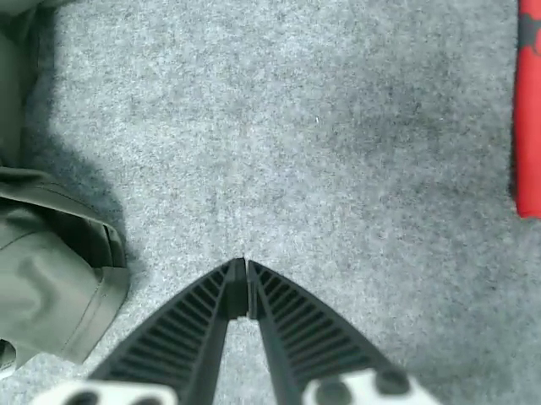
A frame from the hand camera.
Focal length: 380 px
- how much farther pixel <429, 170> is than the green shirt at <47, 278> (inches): 1.2
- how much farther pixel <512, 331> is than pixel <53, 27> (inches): 1.2
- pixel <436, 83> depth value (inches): 8.3
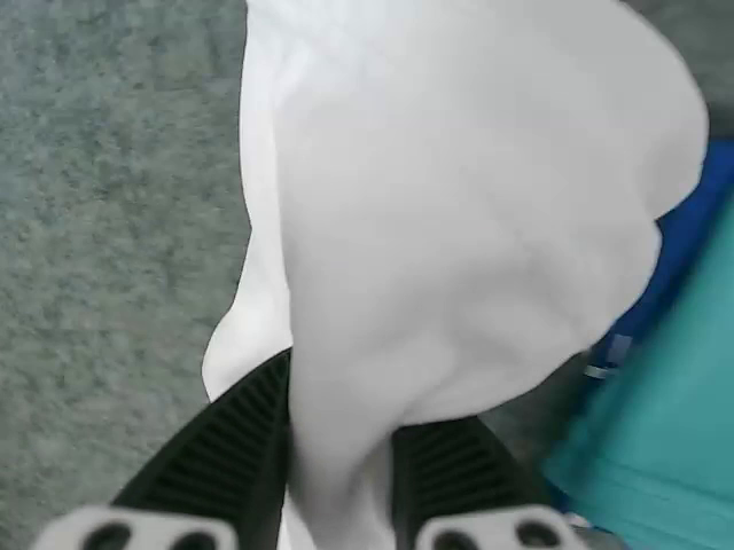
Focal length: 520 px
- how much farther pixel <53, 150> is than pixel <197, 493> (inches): 5.4
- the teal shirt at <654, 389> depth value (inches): 7.4
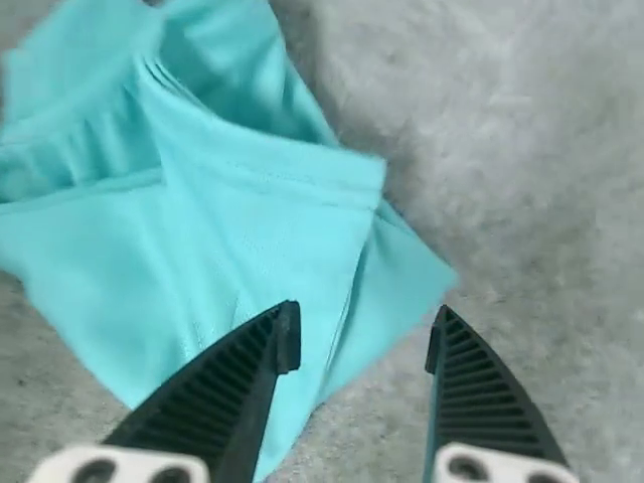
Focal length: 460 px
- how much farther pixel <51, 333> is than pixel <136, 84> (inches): 1.1
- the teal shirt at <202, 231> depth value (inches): 7.4
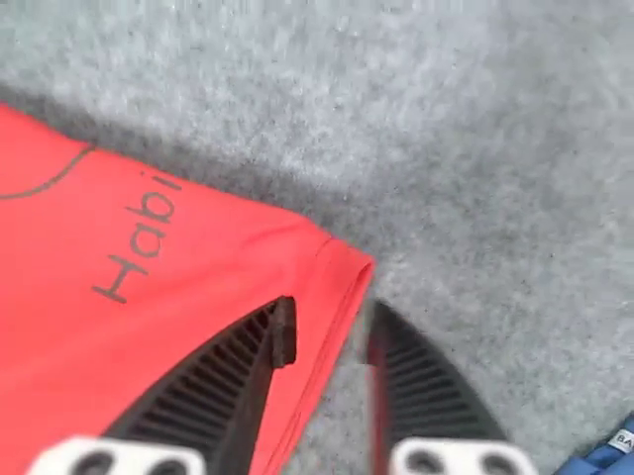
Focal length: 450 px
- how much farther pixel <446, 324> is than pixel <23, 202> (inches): 1.4
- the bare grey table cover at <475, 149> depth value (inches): 7.8
